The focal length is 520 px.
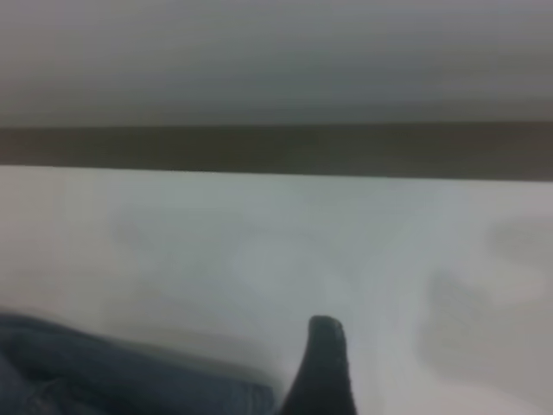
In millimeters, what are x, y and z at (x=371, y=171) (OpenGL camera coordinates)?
(76, 31, -400)

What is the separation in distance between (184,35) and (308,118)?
115mm

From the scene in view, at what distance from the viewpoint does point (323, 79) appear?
395mm

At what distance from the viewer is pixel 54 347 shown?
40.4 cm

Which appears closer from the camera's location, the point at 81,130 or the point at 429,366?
the point at 429,366

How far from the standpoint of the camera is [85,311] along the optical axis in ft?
1.383

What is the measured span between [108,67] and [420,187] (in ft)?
0.848

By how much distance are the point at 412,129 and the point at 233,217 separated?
15.2cm

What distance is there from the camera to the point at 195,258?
15.97 inches

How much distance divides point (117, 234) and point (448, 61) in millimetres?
281

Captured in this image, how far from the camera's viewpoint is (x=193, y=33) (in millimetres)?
369

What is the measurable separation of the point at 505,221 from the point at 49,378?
1.128ft

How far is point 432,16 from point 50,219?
33.4 cm

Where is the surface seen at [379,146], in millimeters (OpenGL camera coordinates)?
(83, 50, -405)

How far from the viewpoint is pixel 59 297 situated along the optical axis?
0.430 metres

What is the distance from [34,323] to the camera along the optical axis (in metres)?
0.424

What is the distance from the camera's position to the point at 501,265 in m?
0.348

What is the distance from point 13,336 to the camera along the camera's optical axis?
16.34 inches

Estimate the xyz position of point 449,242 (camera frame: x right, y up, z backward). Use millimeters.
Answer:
(121, -21, -359)
